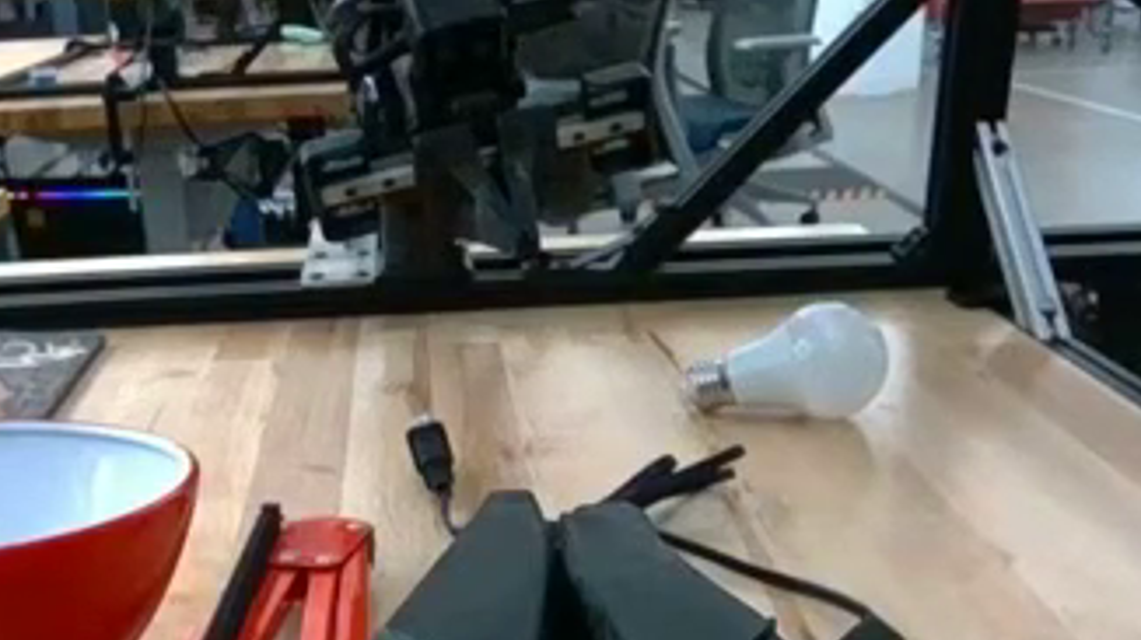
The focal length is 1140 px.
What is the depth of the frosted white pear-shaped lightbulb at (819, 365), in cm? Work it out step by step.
Real size ≈ 7.7 cm
Edges: (740, 405), (881, 335)
Size in pixels = √((881 − 740)² + (405 − 335)²) = 157 px
Distance from the camera = focal length × real size / size in pixels = 1140 × 7.7 / 157 = 55.9 cm
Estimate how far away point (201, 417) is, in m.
0.611
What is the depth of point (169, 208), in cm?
238.8
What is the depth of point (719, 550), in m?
0.461
